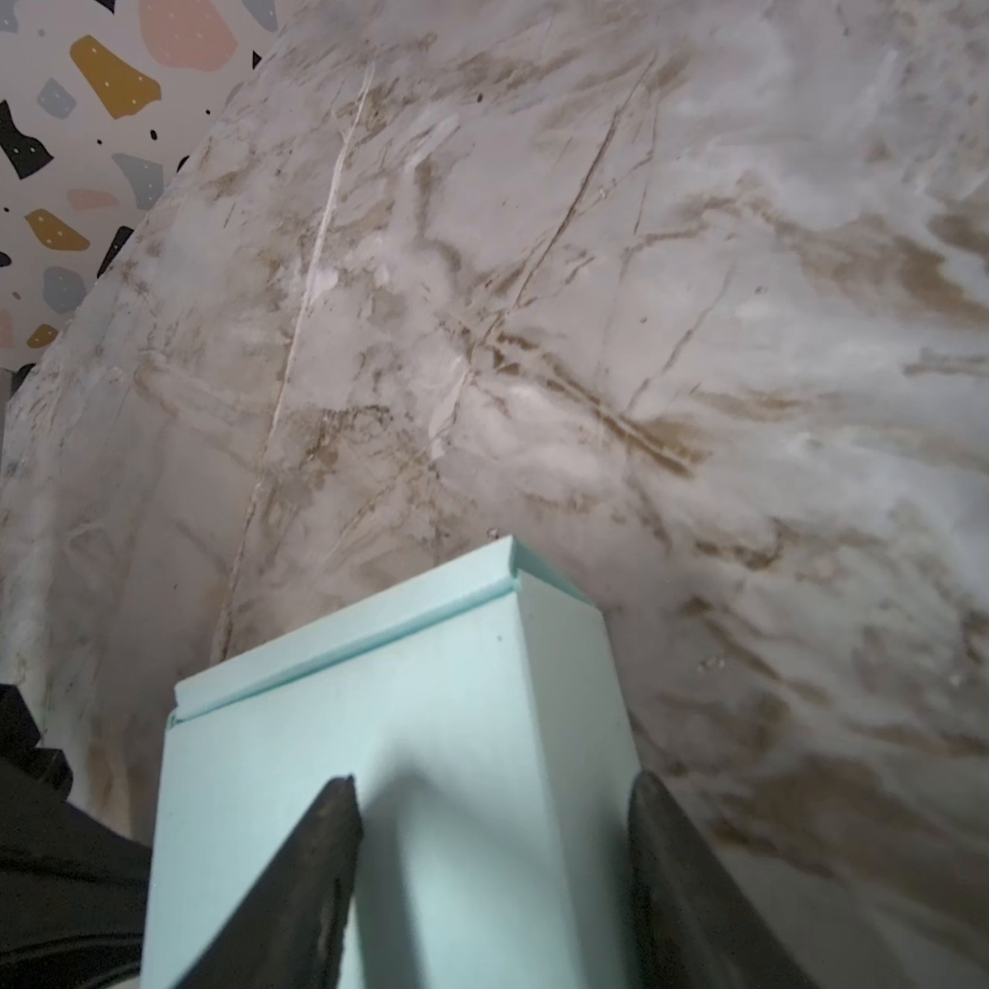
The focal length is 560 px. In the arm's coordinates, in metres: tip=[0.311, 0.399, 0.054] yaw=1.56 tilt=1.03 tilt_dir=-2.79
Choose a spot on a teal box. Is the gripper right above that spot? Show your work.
Teal box: pixel (447, 691)
Spot straight below the gripper: (486, 806)
Offset right in the image ≈ -0.001 m
Offset up in the image ≈ 0.016 m
Image right, in the arm's axes = (cos(yaw), sin(yaw)) = (cos(1.56), sin(1.56)) = (0.011, 1.000)
Image up, in the arm's axes = (-sin(yaw), cos(yaw)) = (-1.000, 0.011)
Move = offset right × image right + offset up × image up = -0.001 × (0.011, 1.000) + 0.016 × (-1.000, 0.011) = (-0.016, -0.001) m
New position = tip + move = (0.311, 0.399) + (-0.016, -0.001) = (0.295, 0.398) m
Length of the move = √((-0.016)² + (-0.001)²) = 0.016 m
Lined up (within 0.02 m)? 0.016 < 0.02, so yes
